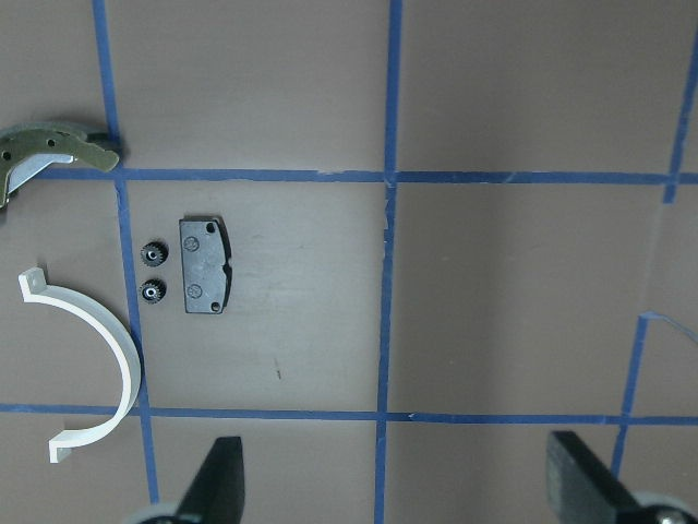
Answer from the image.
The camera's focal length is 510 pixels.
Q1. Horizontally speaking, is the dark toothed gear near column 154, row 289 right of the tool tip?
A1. No.

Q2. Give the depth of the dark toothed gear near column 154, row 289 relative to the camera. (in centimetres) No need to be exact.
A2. 47 centimeters.

